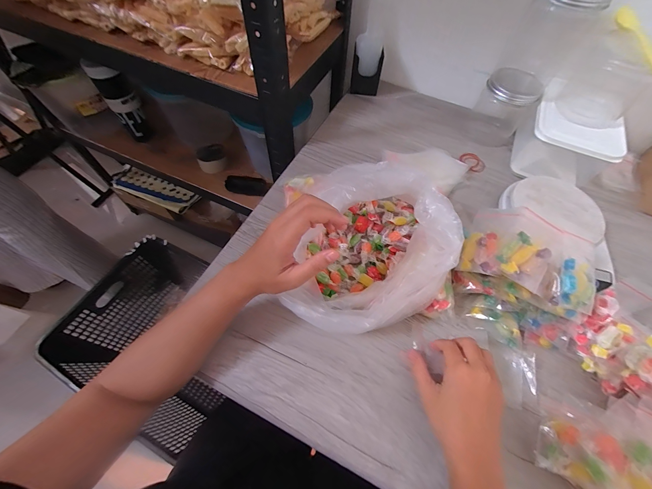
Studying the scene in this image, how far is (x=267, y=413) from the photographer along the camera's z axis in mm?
312

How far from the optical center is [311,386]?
0.319 m

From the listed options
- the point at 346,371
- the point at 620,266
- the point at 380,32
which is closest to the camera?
the point at 346,371

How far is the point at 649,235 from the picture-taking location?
1.508ft

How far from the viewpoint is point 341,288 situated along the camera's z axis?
0.380m

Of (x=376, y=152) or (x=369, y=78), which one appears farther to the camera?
(x=369, y=78)

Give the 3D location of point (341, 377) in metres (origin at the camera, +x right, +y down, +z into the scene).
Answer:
(0.019, 0.156, 0.324)

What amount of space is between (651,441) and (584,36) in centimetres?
51.5

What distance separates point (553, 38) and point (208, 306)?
0.613m

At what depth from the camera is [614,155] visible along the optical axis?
1.384 feet

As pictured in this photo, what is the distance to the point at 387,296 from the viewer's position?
31.5cm

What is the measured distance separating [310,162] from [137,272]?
2.613 ft

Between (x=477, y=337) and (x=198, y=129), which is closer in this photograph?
(x=477, y=337)

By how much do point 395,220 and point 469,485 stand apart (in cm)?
29.8

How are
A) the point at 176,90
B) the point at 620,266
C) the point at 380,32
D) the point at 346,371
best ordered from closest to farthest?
the point at 346,371, the point at 620,266, the point at 380,32, the point at 176,90

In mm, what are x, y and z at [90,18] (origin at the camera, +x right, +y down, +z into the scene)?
(-463, -445, 546)

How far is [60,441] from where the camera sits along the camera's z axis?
0.801 feet

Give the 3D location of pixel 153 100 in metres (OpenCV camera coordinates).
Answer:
(-0.502, -0.420, 0.809)

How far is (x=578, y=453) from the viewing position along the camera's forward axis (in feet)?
0.870

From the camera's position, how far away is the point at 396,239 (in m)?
0.396

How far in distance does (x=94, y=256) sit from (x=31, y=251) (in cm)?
21.0

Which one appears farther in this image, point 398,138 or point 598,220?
point 398,138

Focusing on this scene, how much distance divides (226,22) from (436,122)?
1.354 ft
